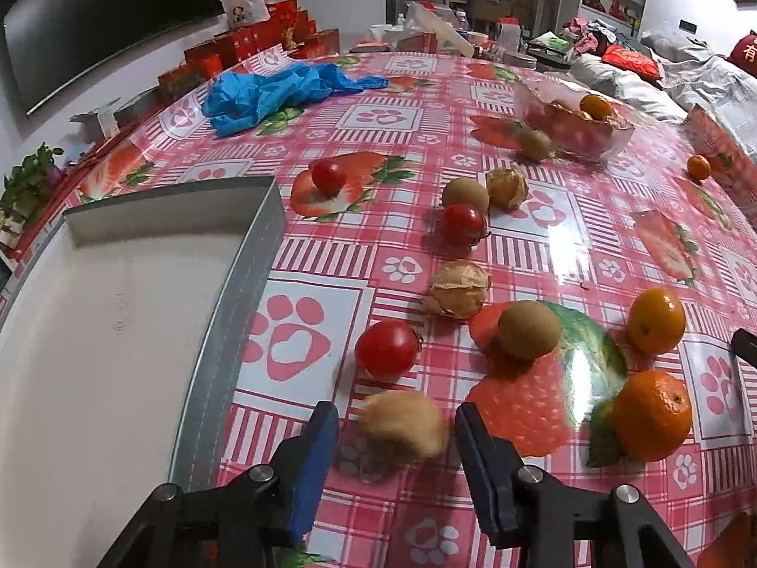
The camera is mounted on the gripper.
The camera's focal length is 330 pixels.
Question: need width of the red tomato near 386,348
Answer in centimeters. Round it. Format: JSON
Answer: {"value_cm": 2}

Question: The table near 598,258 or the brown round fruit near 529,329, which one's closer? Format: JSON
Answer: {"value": "brown round fruit"}

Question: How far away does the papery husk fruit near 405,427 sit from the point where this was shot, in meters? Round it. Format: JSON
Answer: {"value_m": 0.11}

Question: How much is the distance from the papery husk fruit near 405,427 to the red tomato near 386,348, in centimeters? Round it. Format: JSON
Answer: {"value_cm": 3}

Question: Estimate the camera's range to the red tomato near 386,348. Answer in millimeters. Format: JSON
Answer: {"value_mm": 124}

